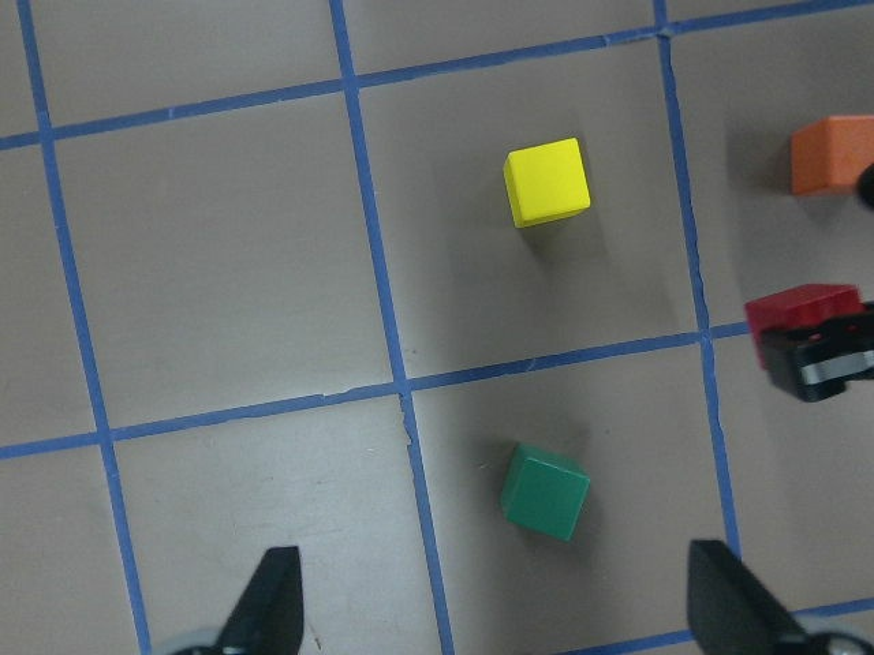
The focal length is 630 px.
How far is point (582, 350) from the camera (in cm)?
49.7
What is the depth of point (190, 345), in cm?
49.6
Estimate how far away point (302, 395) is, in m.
0.50
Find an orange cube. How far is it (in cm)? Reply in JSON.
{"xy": [833, 149], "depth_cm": 44.4}
